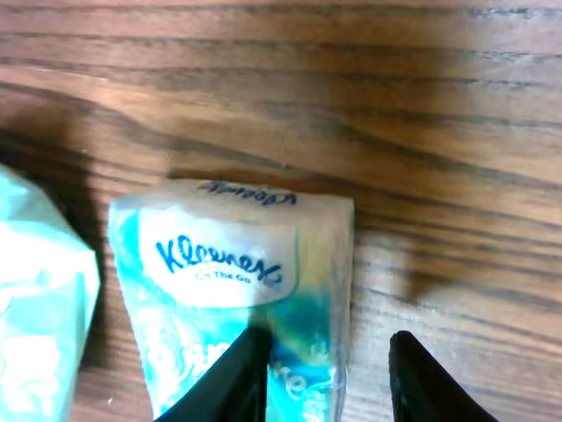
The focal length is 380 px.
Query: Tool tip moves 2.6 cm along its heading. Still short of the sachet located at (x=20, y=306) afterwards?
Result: no
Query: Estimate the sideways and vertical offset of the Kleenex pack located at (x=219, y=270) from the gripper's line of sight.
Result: left 2.6 cm; up 2.4 cm
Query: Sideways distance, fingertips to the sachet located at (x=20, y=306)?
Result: left 9.0 cm
